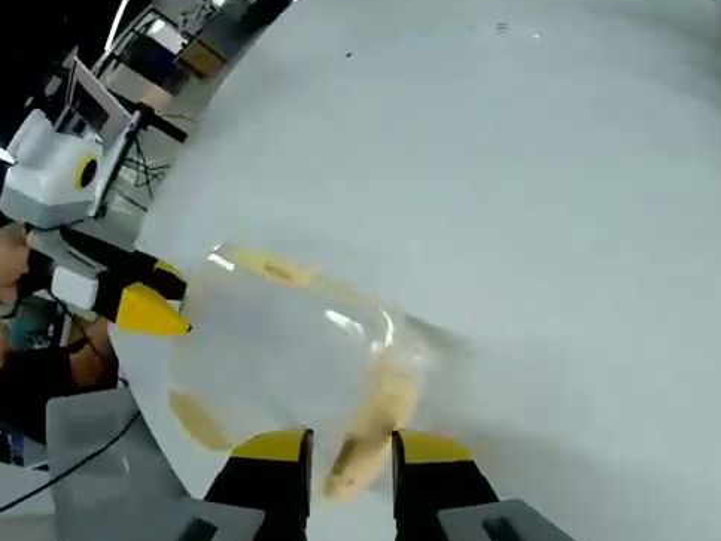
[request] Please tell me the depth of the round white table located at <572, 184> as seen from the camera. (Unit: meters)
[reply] 0.167
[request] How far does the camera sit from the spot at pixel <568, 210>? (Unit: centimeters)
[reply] 16.4
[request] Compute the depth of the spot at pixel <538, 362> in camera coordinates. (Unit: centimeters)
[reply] 14.7
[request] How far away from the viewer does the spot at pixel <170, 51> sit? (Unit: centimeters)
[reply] 353.3
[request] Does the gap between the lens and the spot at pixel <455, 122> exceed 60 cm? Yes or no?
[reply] no
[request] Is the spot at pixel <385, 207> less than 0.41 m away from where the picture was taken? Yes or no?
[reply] yes
